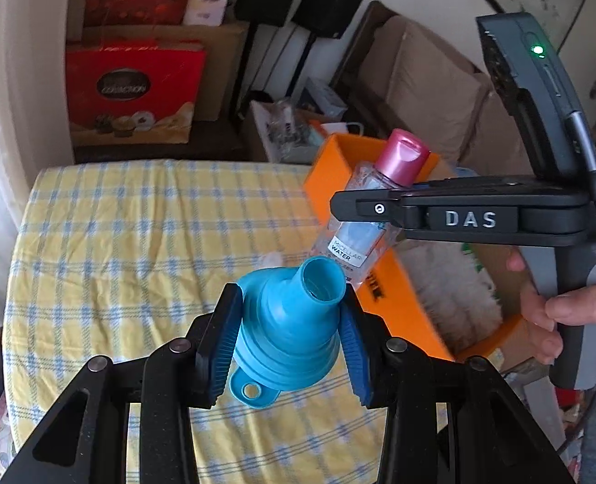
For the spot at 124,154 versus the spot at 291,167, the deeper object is the spot at 124,154.
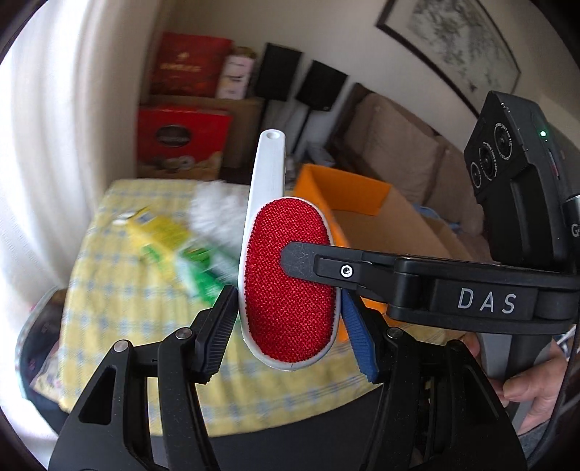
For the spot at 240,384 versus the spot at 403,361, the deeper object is the spot at 240,384.
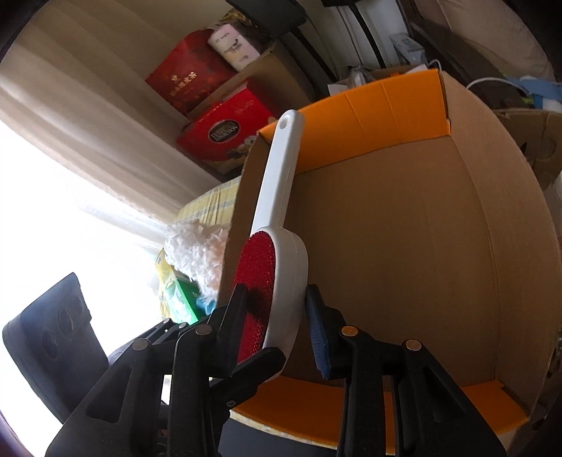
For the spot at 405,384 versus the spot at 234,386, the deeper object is the spot at 234,386.
